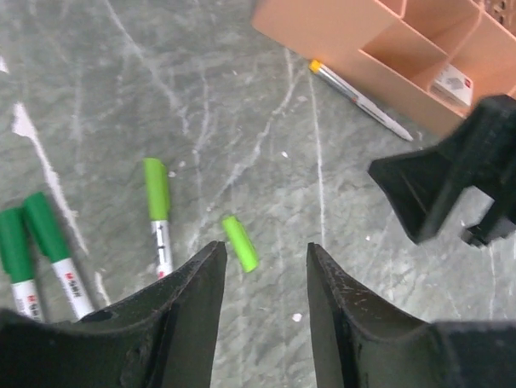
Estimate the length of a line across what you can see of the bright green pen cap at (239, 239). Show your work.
Real size: about 4.1 cm
Endpoints: (229, 217), (253, 268)
Apparent size = sqrt((253 - 229)^2 + (268 - 217)^2) = 56 px
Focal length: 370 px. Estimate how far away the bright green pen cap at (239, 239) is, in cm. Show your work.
Depth = focal length * real size / apparent size = 370 * 4.1 / 56 = 27.1 cm
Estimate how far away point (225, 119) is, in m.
0.283
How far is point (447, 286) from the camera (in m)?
0.375
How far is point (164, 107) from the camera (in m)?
0.262
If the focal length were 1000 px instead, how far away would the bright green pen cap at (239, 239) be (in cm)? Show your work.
Depth = focal length * real size / apparent size = 1000 * 4.1 / 56 = 73.2 cm
